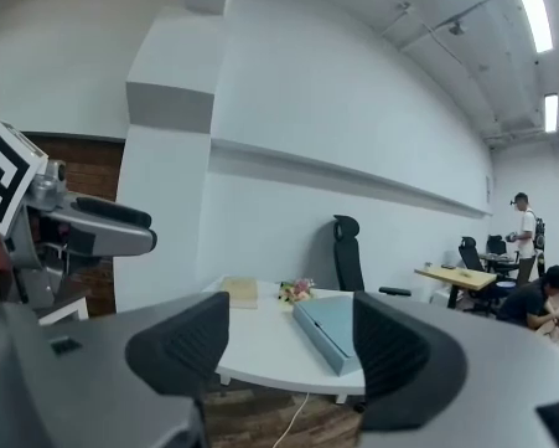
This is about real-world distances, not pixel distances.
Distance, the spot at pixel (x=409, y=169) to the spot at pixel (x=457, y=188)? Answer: 136.3 cm
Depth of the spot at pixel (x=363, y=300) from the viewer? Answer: 8.5 cm
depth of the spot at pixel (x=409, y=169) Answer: 144.4 cm
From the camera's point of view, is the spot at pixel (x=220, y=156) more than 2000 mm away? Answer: no
